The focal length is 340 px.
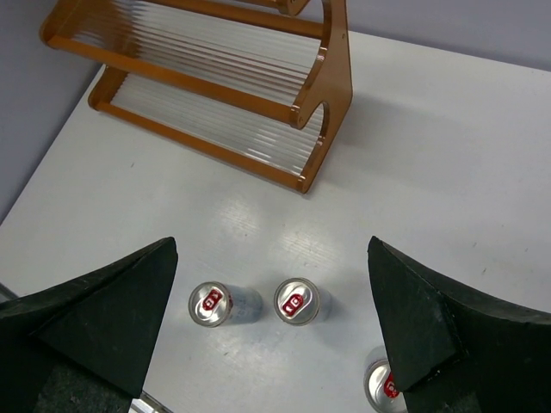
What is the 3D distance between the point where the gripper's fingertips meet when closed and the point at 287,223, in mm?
387

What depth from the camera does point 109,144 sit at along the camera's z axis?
674 mm

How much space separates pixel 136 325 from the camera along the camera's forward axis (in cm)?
11.0

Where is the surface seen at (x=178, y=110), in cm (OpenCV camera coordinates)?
(-20.1, -18.2, 65.4)

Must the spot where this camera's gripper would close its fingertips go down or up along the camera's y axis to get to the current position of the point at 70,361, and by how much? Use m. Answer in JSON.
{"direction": "down", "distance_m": 0.018}

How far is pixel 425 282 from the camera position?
91mm

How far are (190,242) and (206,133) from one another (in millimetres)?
202

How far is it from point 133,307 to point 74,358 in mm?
29

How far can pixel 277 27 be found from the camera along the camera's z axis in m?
0.453

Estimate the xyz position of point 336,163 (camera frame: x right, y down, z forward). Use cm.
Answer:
(8.7, -6.7, 54.5)

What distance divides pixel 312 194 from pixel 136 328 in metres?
0.444

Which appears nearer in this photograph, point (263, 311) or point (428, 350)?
point (428, 350)

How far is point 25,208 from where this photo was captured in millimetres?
680

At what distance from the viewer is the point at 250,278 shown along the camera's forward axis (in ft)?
1.716

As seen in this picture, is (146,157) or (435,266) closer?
(435,266)

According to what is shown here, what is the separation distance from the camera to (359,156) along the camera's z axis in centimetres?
53.9

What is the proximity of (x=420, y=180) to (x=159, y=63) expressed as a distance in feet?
1.836

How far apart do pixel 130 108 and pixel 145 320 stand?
0.669 meters

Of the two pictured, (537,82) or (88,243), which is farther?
(88,243)

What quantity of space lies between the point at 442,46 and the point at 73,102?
29.41 inches

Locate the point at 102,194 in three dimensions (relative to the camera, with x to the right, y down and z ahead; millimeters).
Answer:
(-343, -20, 642)

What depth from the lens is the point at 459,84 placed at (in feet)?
1.751

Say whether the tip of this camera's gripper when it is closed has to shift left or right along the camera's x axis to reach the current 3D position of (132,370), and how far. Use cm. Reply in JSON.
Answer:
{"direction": "left", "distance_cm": 4.3}

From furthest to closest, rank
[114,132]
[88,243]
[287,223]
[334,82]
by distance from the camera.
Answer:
[114,132], [88,243], [287,223], [334,82]

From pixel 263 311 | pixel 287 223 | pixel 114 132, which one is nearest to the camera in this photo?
pixel 263 311

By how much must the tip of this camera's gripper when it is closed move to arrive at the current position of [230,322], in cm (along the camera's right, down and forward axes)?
(-5.8, 12.5, 26.2)

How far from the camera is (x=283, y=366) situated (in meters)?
0.474
